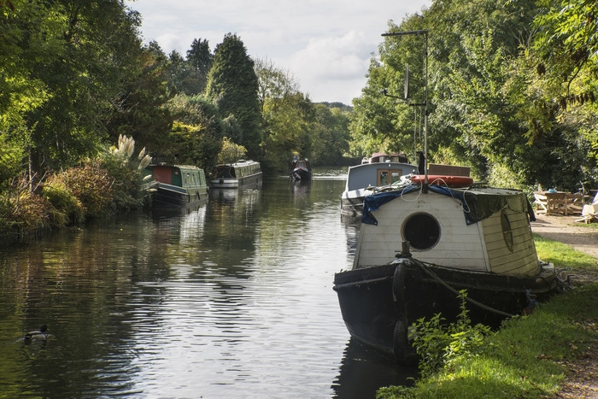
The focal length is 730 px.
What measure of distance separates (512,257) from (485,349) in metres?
3.77

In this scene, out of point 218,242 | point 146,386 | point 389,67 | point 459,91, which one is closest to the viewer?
point 146,386

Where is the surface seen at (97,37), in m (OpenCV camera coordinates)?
(-7.92, -6.39, 28.84)

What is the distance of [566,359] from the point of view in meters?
8.49

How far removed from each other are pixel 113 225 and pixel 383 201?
18.3m

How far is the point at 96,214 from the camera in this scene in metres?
29.4

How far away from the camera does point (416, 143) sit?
51438 mm

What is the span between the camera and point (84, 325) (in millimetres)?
12070

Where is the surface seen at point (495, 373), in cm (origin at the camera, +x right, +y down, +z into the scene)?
(209, 185, 778)

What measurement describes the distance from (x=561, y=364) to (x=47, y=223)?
1951 centimetres

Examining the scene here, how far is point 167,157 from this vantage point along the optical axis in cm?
5088

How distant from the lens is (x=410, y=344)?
10.3m

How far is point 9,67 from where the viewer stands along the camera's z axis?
14.1 meters

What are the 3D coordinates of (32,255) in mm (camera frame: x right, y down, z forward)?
(-7097, 1476, 19469)

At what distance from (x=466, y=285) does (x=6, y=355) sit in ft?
21.5

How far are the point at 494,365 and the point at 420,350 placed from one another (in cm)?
187

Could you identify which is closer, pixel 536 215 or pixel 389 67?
pixel 536 215

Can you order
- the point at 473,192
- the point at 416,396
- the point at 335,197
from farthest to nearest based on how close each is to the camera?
the point at 335,197, the point at 473,192, the point at 416,396

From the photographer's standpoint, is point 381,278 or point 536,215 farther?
point 536,215

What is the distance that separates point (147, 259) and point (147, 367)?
10162mm

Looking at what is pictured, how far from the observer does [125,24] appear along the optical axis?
117 feet

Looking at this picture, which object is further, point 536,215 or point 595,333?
point 536,215

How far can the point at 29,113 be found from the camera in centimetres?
2323
